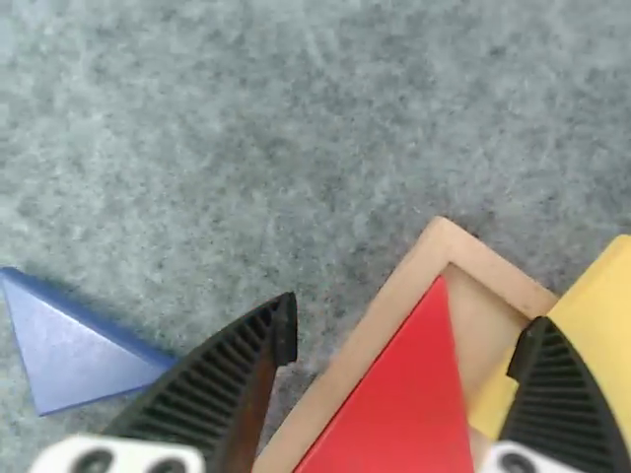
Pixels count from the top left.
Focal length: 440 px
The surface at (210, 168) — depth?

Depth: 145 millimeters.

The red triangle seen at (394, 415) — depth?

Depth: 140 millimeters.

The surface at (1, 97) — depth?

Depth: 148 millimeters.

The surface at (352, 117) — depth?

Depth: 143 millimeters.

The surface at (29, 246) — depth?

Depth: 148 millimeters.

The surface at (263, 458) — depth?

Depth: 143 millimeters.

